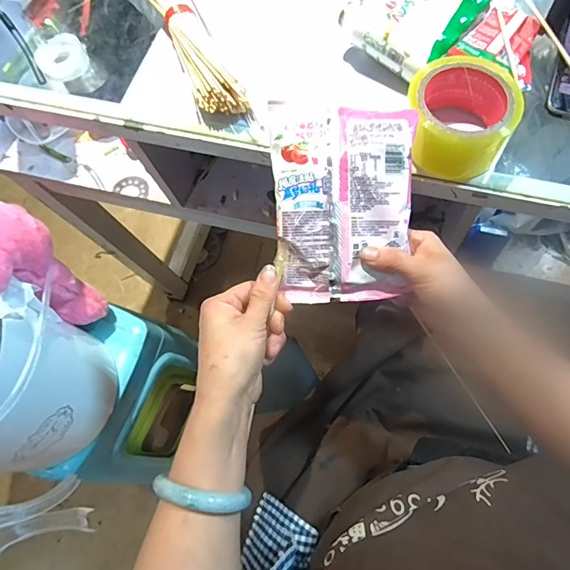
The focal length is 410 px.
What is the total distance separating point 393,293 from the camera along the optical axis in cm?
35.4

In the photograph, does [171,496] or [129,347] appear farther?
[129,347]

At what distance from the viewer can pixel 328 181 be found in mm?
337

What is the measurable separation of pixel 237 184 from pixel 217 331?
33.5 centimetres

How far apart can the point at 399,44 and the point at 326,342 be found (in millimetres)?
812

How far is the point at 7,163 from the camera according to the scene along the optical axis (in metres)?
0.669

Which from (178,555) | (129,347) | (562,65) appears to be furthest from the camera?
(129,347)

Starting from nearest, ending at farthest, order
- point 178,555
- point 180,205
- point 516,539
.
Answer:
1. point 516,539
2. point 178,555
3. point 180,205

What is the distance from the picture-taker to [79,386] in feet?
2.008

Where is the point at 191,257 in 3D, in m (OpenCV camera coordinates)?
(-0.258, -0.080, 1.214)

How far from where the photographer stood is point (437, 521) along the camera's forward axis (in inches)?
9.47

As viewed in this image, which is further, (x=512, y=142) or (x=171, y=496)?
(x=512, y=142)

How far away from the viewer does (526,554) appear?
207mm

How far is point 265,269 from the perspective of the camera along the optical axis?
1.161 ft

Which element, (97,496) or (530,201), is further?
(97,496)

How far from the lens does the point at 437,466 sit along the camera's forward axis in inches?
13.69

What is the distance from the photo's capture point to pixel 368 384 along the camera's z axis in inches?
20.43

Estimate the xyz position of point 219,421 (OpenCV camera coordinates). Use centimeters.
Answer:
(-4.4, 9.7, 30.0)

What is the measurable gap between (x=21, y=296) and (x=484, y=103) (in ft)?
1.856

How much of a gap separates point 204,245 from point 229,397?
968 mm

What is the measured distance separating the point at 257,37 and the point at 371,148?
0.726 ft

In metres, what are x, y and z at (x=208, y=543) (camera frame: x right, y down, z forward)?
(-0.049, 0.175, 0.287)

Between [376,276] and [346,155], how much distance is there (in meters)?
0.105
